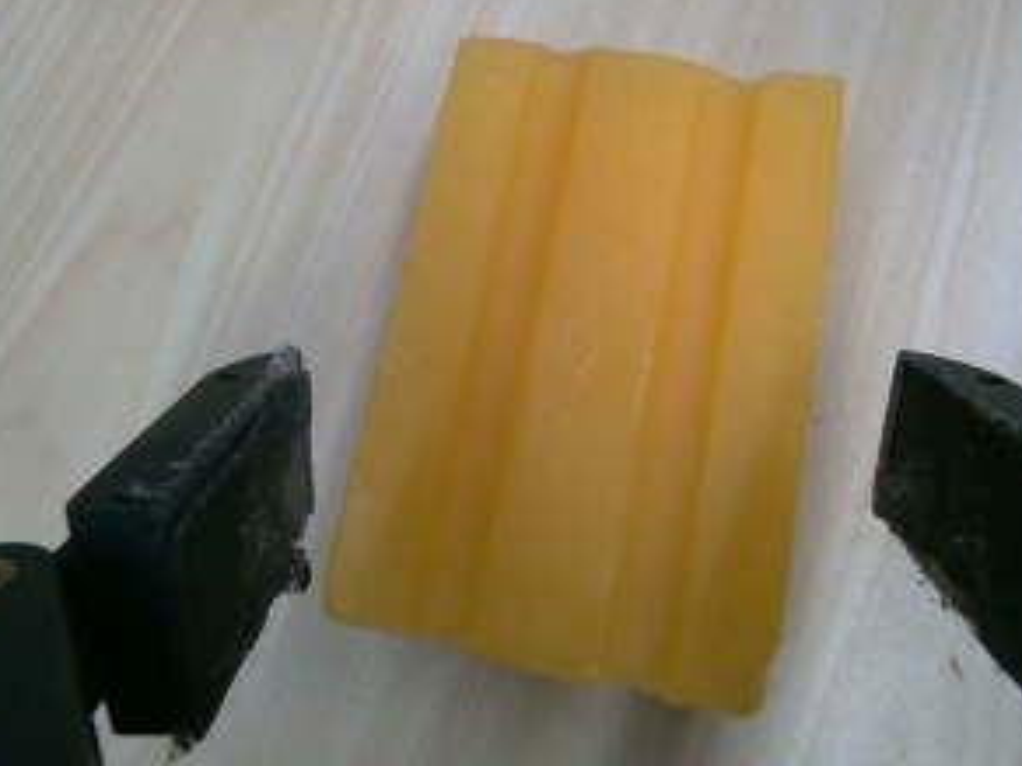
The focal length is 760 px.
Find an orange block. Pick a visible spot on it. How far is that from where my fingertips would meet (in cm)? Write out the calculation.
Where the fingertips would meet: pixel (593, 397), depth ≈ 11.4 cm
Orange block: pixel (593, 365), depth ≈ 12.2 cm
Ahead = object depth - fingertip depth = 12.2 - 11.4 = 0.8 cm
Right of the fingertips ≈ 0.1 cm
Down from the fingertips ≈ -0.4 cm
Straight-line distance = √(ahead² + right² + down²) = √(0.8² + 0.1² + (-0.4)²) = 0.9 cm
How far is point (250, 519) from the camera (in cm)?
7.8
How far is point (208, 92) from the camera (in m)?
0.180
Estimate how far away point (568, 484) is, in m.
0.118
